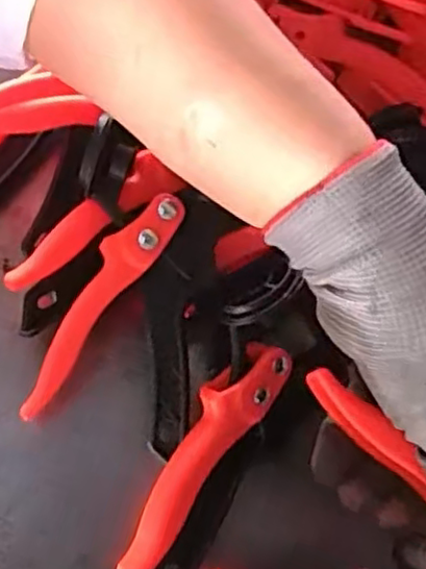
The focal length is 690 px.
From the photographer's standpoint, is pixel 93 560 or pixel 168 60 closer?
pixel 168 60

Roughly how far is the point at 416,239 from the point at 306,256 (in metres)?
0.038

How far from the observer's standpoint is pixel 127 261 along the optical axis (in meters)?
0.329

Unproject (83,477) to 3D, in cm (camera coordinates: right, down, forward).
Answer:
(-6.8, 10.1, 34.8)

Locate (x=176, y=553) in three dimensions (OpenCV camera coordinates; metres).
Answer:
(-0.018, 0.130, 0.328)

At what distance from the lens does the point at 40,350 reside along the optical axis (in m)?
0.362

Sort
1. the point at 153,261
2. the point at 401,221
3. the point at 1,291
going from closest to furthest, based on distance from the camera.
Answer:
the point at 401,221, the point at 153,261, the point at 1,291

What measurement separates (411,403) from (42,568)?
203mm

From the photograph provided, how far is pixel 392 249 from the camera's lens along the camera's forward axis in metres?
0.229

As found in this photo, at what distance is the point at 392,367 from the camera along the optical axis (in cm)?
23.9

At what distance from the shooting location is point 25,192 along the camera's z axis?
0.378 meters

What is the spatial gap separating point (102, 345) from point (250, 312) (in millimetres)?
89

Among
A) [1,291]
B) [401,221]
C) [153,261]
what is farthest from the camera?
[1,291]

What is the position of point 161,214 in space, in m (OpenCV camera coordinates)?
(-0.026, -0.033, 0.330)

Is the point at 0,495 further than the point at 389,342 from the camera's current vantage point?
Yes

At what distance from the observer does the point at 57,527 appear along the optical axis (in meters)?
0.338

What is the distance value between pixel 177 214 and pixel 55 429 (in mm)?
130

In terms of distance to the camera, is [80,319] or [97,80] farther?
[80,319]

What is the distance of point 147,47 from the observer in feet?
0.787

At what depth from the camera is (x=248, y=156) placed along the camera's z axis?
24.4 centimetres

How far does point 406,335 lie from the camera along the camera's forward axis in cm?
23.3

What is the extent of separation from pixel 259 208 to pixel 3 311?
0.568 feet

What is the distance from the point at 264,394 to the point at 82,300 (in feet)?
0.321
